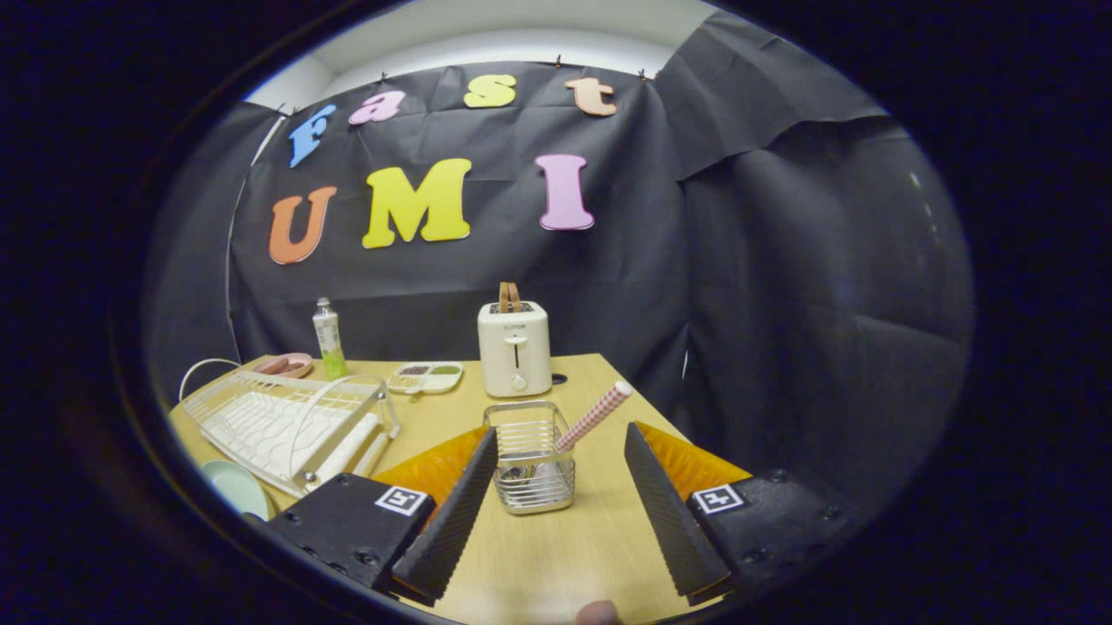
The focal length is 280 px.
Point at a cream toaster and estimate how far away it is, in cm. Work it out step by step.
Location: (515, 361)
Opposite edges: (480, 351), (549, 347)
Span in pixels = sqrt((549 - 480)^2 + (351 - 347)^2) = 69 px
Physical span ≈ 11.5 cm
Depth = focal length * physical span / span in pixels = 280 * 11.5 / 69 = 46.7 cm
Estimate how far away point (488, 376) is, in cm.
44.6
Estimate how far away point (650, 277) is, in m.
0.850
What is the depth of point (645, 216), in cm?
82.4
